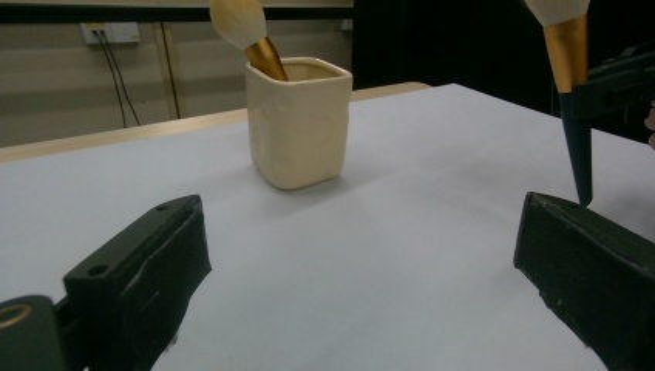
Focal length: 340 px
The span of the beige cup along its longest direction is one hundred thirty-five millimetres.
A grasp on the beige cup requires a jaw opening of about ninety-three millimetres.
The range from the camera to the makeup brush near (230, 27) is two hundred seventy-nine millimetres.
